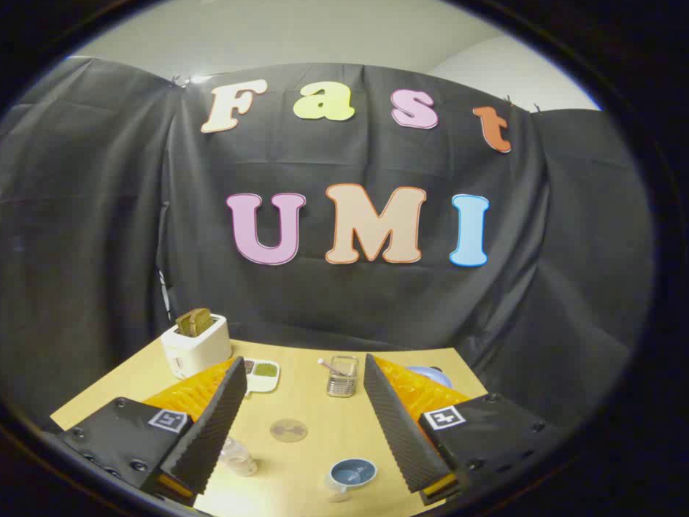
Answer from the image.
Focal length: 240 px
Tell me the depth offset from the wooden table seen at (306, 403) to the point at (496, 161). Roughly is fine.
0.28 metres
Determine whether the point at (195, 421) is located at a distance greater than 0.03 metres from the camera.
Yep
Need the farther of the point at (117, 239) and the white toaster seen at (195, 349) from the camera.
The point at (117, 239)
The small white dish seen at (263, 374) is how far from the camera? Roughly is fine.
0.57 metres
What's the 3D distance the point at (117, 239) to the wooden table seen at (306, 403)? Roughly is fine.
0.94 metres
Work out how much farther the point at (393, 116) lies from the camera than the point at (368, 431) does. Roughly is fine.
0.33 metres
